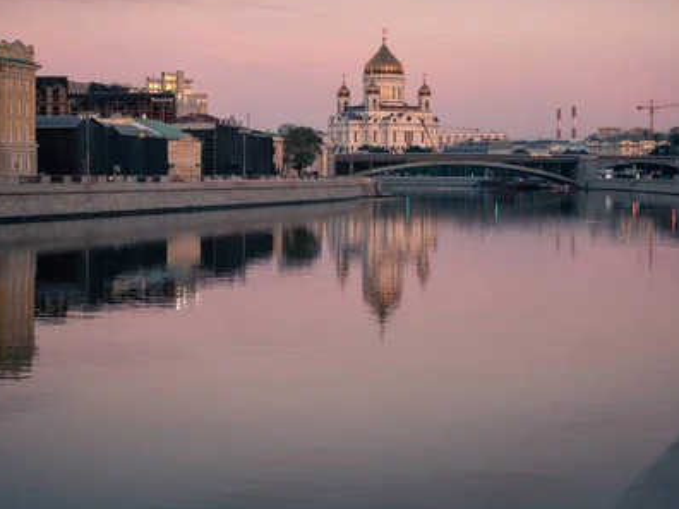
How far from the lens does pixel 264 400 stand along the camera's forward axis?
19.1 meters

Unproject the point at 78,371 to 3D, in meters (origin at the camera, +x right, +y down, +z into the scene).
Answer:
(-4.12, 1.84, 22.10)

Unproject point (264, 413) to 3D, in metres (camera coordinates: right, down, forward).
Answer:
(-0.96, 2.06, 18.05)

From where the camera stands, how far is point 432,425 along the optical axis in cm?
1713

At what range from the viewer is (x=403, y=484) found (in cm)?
1397

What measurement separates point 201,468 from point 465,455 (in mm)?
2938

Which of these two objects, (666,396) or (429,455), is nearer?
(429,455)

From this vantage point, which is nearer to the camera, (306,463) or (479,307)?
(306,463)

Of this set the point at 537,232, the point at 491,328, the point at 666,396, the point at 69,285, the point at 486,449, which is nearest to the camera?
the point at 486,449

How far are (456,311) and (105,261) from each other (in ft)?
56.6

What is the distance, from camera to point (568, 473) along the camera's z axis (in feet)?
47.5

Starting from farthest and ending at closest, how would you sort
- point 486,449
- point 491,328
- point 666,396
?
1. point 491,328
2. point 666,396
3. point 486,449

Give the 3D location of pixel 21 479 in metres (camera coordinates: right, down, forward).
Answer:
(-3.24, 2.29, 14.34)

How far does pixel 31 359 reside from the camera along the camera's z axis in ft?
77.3

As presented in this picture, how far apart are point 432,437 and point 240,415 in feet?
9.36

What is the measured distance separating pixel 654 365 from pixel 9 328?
513 inches

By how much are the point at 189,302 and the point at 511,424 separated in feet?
58.0

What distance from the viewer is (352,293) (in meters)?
36.7

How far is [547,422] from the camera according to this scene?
17.5 m

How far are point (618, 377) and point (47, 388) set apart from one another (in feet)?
28.1

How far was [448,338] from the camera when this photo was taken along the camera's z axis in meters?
26.7

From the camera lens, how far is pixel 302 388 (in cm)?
2022
